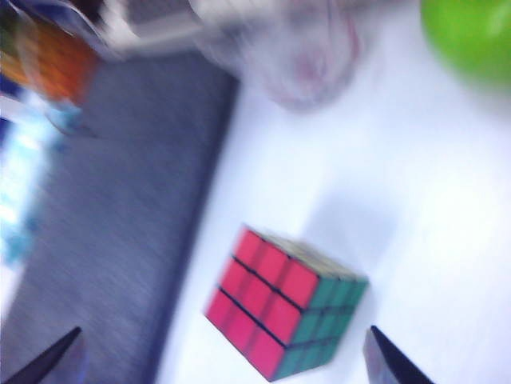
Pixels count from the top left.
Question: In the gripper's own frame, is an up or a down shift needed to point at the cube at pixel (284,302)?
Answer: down

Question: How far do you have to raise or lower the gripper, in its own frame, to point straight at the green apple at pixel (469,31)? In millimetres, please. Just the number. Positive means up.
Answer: 58

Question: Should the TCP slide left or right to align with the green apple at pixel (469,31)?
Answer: right

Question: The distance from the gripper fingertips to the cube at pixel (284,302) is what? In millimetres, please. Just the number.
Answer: 93

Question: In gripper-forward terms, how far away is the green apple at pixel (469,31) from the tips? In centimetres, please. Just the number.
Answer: 11.2

